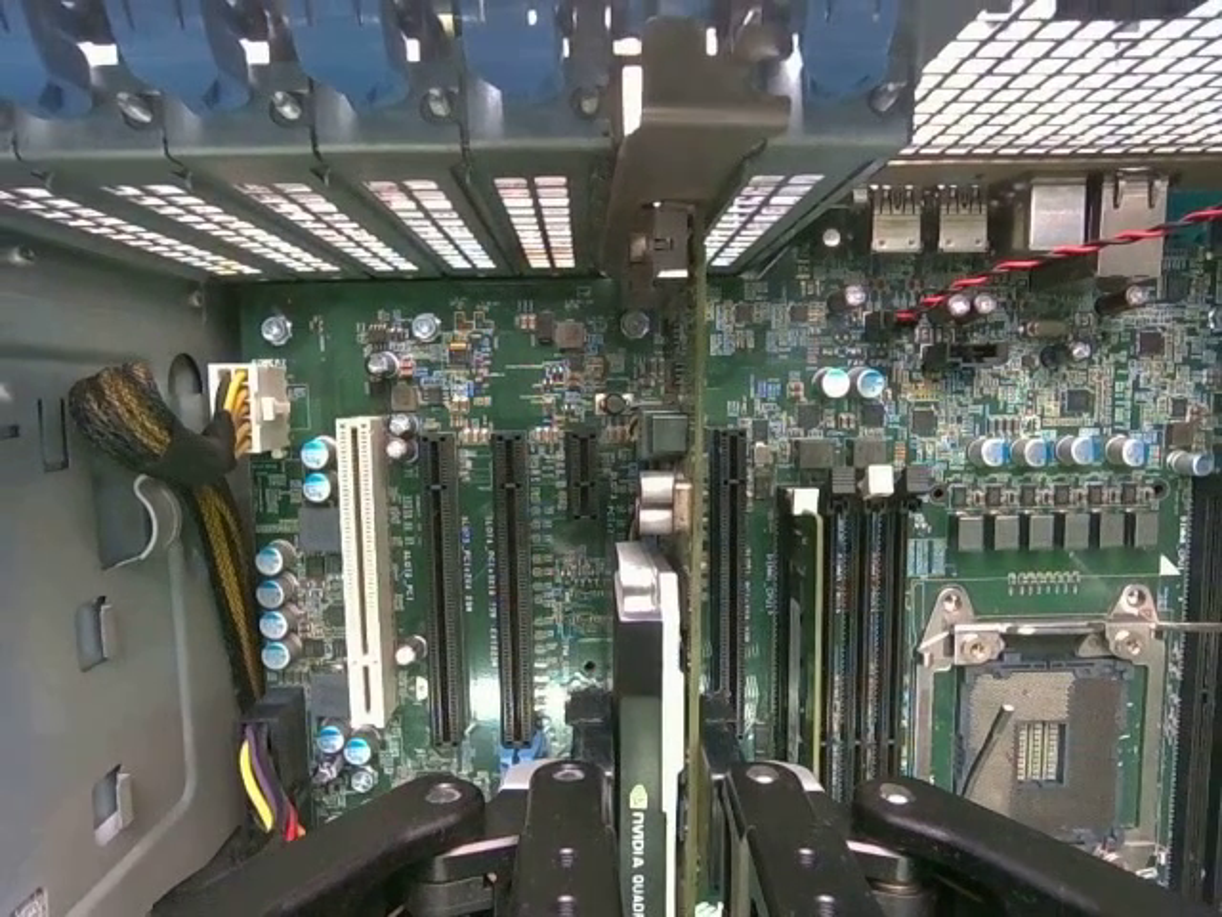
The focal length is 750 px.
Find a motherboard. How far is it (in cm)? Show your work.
Position in the image: (948, 505)
Endpoints: (261, 552), (1187, 556)
Span in pixels = sqrt((1187 - 261)**2 + (556 - 552)**2) = 926 px
True span ~ 27.2 cm
Distance = focal length * true span / span in pixels = 750 * 27.2 / 926 = 22.0 cm
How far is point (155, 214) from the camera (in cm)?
13.2
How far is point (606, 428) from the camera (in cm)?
21.6
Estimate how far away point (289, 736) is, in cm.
20.8
